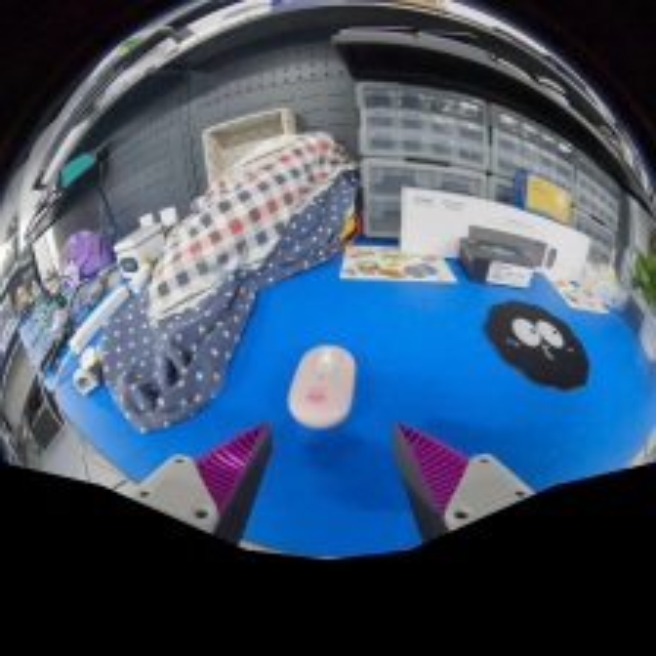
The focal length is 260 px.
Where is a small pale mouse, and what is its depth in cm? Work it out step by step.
Position in the image: (323, 385)
Endpoints: (291, 386), (352, 386)
Span in pixels = 352 - 291 = 61 px
True span: about 5.8 cm
Depth = focal length * true span / span in pixels = 260 * 5.8 / 61 = 24.7 cm
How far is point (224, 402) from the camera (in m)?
0.257
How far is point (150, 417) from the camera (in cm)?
21.8
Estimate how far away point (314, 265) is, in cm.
46.5
